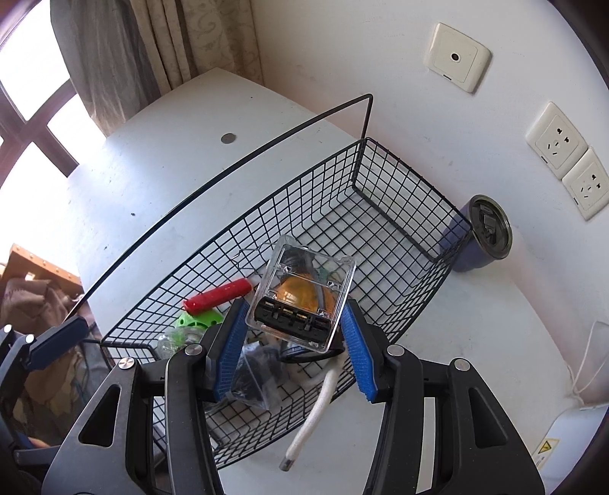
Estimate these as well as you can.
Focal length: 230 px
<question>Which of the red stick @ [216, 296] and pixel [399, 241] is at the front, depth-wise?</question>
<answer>the red stick @ [216, 296]</answer>
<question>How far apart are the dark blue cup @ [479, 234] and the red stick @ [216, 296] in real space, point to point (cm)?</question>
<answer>I'd say 27.2 cm.</answer>
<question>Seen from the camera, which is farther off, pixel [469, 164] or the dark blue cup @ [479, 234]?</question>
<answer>It's pixel [469, 164].</answer>
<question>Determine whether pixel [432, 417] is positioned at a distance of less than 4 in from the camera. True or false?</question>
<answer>false</answer>
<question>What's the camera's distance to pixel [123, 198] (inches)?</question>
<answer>Around 12.0 in.</answer>
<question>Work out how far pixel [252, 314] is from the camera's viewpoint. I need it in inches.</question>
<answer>About 4.6 in from the camera.</answer>
